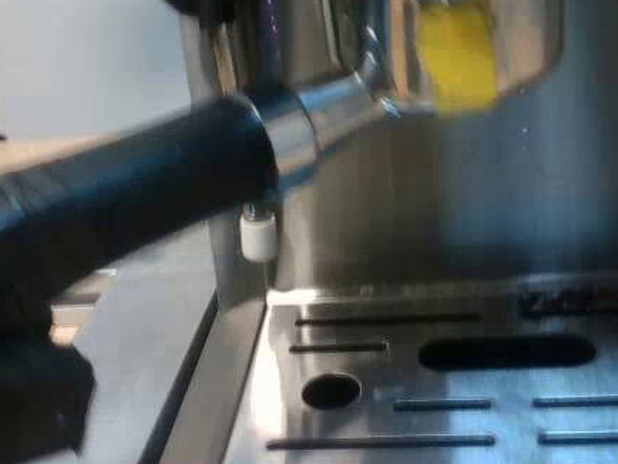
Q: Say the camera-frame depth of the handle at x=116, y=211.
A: 185 millimeters.
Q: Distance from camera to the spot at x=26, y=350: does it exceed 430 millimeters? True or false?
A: False.
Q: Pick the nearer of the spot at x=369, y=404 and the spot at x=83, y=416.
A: The spot at x=83, y=416.
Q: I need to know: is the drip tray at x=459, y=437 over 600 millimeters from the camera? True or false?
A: False.
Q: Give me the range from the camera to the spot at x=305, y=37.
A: 289 millimeters.
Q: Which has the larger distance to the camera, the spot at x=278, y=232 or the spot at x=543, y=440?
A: The spot at x=278, y=232.
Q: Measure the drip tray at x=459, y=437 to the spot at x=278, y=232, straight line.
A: 107 millimeters.
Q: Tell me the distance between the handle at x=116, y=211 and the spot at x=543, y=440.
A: 140 millimeters.
